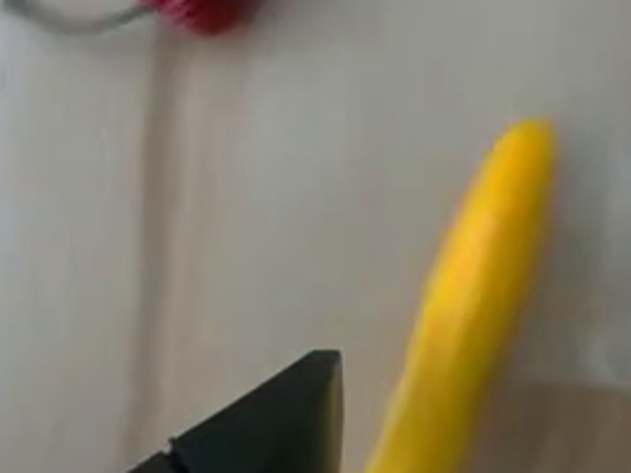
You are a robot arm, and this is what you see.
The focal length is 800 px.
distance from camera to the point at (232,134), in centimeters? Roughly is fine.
13 cm
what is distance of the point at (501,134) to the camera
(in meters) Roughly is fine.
0.12 m
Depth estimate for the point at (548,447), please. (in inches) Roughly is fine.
5 in
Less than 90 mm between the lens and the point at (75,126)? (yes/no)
no
